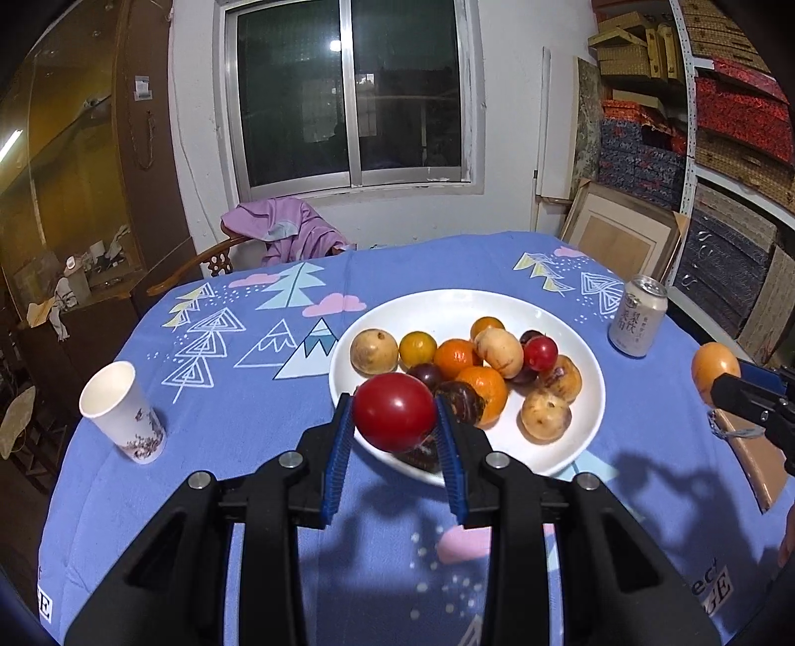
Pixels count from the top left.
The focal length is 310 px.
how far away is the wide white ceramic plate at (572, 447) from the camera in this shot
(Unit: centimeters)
Roughly 19 cm.
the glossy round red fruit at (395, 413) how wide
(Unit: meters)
About 0.03 m across.
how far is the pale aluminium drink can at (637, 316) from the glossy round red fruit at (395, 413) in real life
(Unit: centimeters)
33 cm or so.
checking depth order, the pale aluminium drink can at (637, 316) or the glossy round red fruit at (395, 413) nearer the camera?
The glossy round red fruit is closer.
